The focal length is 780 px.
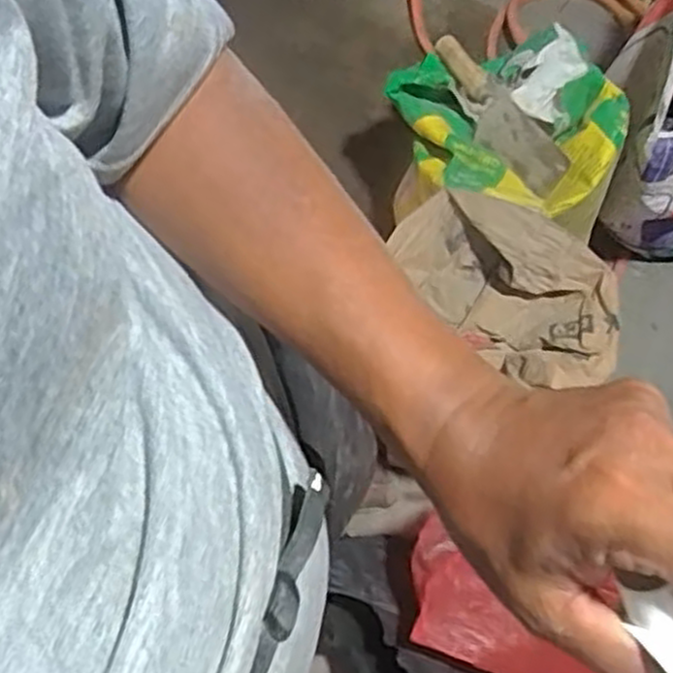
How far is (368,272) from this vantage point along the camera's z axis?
1.074ft

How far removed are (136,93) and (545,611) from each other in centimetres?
24.3

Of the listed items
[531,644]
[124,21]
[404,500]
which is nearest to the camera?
[124,21]

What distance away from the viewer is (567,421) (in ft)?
0.91

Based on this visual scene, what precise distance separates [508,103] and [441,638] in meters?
0.69

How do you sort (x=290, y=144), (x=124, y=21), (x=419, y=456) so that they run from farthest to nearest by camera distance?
(x=290, y=144) > (x=419, y=456) > (x=124, y=21)

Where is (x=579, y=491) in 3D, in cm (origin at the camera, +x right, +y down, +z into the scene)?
(8.0, 5.1, 25.1)

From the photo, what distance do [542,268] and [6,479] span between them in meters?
0.81

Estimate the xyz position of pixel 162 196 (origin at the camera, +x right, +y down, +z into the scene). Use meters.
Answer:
(-0.074, -0.060, 0.337)

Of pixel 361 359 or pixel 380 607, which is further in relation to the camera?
pixel 380 607

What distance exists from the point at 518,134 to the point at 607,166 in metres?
0.13

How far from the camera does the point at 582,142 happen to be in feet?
3.25

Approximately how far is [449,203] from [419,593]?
0.47 m

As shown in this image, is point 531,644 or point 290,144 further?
point 531,644

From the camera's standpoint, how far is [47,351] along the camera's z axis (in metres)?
0.19

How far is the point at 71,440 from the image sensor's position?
22.5 centimetres

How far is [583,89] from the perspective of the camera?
98.8 cm

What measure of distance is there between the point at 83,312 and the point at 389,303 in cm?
15.0

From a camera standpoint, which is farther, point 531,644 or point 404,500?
point 404,500

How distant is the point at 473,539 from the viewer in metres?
0.29

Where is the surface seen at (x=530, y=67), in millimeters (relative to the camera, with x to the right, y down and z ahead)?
(263, -364, 1015)

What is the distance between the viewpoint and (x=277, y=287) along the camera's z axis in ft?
1.09

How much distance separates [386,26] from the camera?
1476mm
